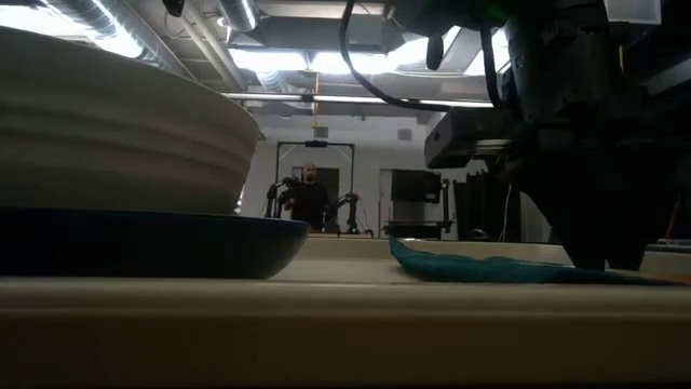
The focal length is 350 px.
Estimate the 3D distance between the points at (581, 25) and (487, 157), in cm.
10.6
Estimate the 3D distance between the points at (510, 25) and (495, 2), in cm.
4.2
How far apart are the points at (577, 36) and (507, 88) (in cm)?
5.3
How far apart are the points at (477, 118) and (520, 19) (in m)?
0.097
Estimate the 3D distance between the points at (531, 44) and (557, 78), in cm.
3.0
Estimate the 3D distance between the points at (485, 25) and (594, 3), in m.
0.060
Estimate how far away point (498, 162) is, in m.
0.278
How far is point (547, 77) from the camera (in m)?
0.207
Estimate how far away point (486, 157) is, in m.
0.282
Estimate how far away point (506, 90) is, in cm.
24.9
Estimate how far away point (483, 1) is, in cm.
19.9
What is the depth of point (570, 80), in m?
0.199
